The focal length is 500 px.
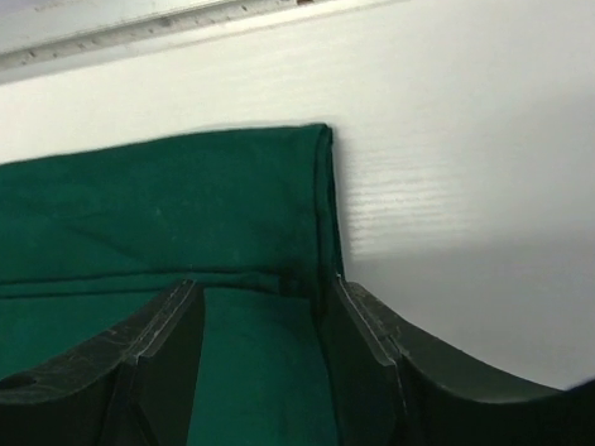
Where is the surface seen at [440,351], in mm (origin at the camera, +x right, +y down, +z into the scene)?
(25, 23, 89)

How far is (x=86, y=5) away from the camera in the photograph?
236mm

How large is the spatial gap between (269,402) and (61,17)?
210 millimetres

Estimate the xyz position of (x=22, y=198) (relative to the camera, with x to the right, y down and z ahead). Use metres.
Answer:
(-0.126, -0.011, 0.220)

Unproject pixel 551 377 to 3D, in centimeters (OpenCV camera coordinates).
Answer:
(7.9, 4.8, 15.8)

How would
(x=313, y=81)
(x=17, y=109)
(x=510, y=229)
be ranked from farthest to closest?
(x=17, y=109), (x=313, y=81), (x=510, y=229)

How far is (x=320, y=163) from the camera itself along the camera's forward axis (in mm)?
173

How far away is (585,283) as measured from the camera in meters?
0.155

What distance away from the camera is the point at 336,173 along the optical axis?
180 mm

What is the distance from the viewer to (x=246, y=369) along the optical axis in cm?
18.4

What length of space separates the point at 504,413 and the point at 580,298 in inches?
5.18

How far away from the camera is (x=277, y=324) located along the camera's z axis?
17.9cm

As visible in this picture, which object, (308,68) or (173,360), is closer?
(173,360)

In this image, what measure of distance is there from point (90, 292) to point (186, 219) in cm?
5.8

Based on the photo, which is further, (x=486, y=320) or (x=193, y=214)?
(x=193, y=214)

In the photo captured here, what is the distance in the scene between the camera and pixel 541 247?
0.522 feet

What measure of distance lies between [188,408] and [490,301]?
10.0 centimetres

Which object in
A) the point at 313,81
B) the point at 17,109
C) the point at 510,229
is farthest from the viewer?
the point at 17,109

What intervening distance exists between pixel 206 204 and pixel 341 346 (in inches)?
3.33

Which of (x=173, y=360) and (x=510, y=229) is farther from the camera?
(x=510, y=229)

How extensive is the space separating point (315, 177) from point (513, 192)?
0.064 m

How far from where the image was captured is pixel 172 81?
201 millimetres

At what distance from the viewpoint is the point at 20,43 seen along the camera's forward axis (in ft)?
0.824
